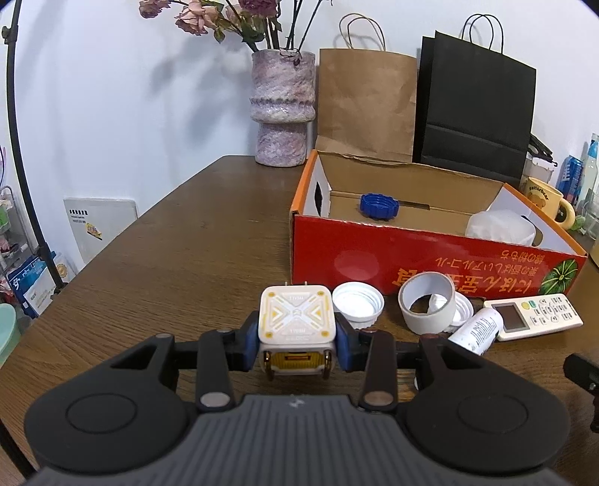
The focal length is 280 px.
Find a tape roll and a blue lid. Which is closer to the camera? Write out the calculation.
Tape roll: pixel (429, 282), depth ≈ 20.4 cm
Blue lid: pixel (377, 206), depth ≈ 34.8 cm
Comparison: 20.4 < 34.8
Closer: tape roll
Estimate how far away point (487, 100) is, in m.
0.393
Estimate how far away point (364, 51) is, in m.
0.443
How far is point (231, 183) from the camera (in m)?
0.457
